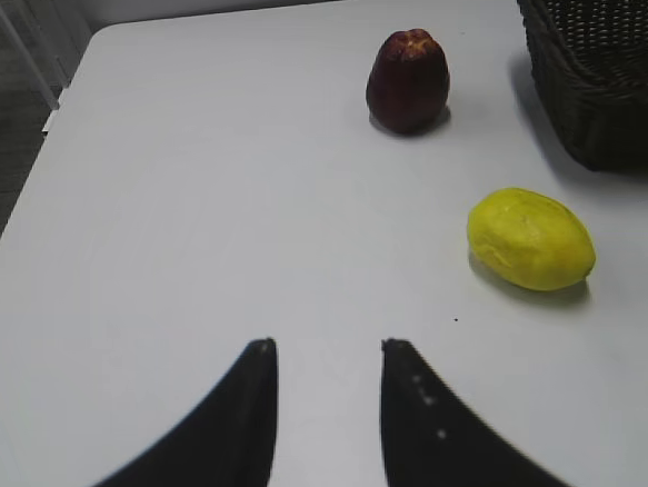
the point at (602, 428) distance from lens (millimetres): 316
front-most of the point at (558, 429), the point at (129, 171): point at (558, 429)
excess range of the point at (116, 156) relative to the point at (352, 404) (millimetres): 148
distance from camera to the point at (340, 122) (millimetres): 487
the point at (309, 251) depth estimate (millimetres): 399
